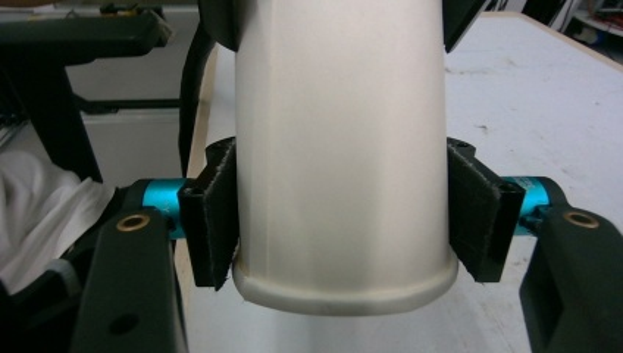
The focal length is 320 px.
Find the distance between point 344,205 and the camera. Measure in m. about 0.077 m
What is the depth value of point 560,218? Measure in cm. about 7.1 cm
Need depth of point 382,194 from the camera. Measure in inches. about 3.1 in
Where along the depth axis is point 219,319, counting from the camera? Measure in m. about 0.169 m
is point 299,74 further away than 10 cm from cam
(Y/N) N
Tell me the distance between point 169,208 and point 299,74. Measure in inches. about 1.9 in
